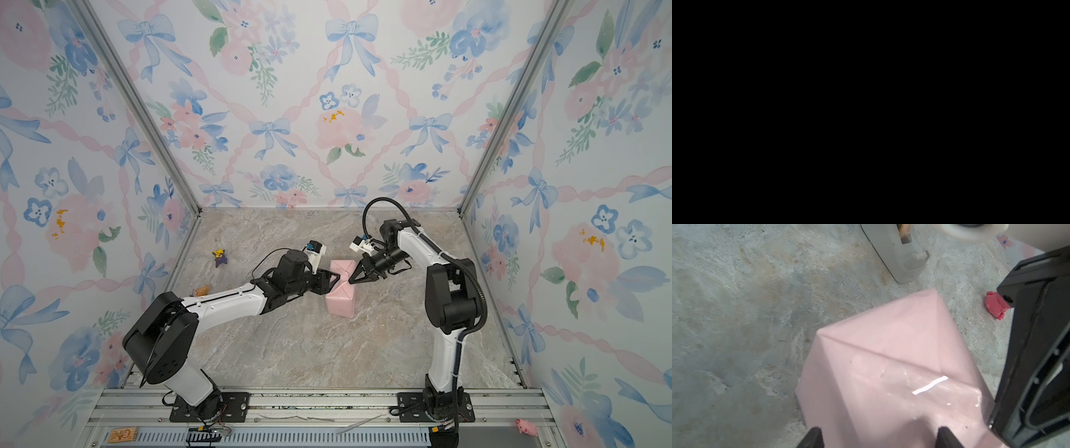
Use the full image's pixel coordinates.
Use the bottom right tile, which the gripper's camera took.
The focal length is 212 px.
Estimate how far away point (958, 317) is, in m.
0.339
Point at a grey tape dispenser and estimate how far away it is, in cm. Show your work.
Location: (891, 242)
Edge pixels: (875, 249), (911, 225)
Span in the image = √((911 - 875)² + (249 - 225)²) = 43 px
Physical span ≈ 6.1 cm
Distance from the camera = focal length · physical span / span in the image = 212 · 6.1 / 43 = 30.1 cm
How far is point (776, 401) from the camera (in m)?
0.186
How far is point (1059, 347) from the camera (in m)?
0.094
